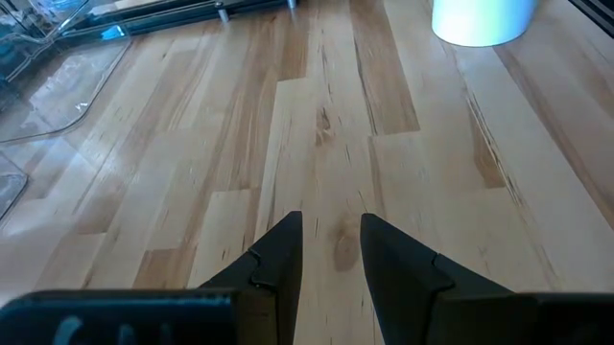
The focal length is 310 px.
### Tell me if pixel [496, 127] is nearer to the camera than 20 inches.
Yes.

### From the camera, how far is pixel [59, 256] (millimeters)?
~254 millimeters.

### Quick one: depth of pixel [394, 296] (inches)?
~3.0 inches.

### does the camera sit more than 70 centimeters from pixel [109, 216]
No.

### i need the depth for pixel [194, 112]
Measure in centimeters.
~34.6 centimeters.

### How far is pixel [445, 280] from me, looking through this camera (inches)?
~2.5 inches.

